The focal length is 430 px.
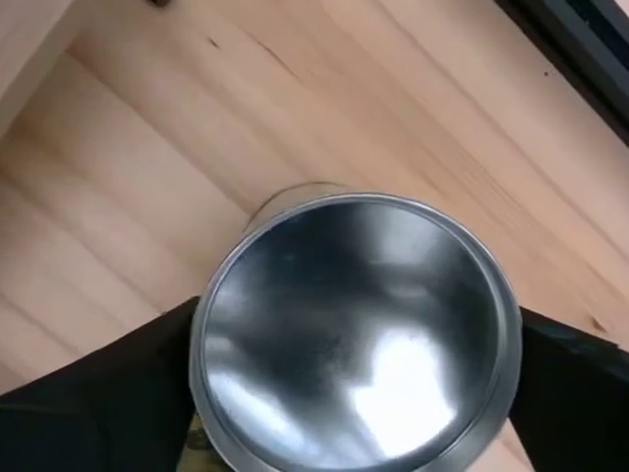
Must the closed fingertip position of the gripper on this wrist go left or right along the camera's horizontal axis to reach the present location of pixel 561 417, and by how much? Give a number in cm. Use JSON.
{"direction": "right", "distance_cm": 3.6}

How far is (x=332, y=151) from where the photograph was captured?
0.170 meters

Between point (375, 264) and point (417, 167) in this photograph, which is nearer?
point (375, 264)

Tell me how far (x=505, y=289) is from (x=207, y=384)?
0.204ft

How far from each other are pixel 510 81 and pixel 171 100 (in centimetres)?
13.6

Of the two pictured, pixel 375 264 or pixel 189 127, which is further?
pixel 189 127

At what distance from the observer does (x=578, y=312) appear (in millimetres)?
188

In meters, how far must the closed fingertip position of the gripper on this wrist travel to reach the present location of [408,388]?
0.028

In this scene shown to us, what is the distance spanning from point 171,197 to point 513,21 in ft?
0.505

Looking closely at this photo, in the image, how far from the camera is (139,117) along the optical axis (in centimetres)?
16.3

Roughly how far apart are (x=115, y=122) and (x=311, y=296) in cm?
12.2

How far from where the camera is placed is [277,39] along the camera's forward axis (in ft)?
0.536

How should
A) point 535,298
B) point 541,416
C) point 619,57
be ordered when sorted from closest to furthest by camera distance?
1. point 541,416
2. point 619,57
3. point 535,298

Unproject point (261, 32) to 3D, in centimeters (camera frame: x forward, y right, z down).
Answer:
(16.3, -2.0, -7.9)

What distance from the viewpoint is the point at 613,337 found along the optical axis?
191 mm

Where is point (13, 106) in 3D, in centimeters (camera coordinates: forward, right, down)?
(13.0, -9.4, -4.0)

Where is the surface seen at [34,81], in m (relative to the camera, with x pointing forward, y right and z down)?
(0.131, -0.088, -0.048)

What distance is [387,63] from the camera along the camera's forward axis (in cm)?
16.8

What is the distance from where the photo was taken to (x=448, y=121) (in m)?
0.173

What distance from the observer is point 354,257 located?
8.5cm

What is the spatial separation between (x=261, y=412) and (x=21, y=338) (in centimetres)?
14.0

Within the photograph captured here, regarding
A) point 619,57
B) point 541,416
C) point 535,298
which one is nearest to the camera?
point 541,416

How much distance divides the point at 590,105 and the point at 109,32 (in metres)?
0.195

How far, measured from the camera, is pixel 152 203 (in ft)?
0.550

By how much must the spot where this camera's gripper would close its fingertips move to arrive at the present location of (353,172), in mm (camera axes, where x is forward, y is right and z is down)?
(63, 6, -45)

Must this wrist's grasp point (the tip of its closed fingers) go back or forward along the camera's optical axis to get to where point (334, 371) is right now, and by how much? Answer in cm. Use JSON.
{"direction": "back", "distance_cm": 2.4}

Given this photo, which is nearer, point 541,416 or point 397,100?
point 541,416
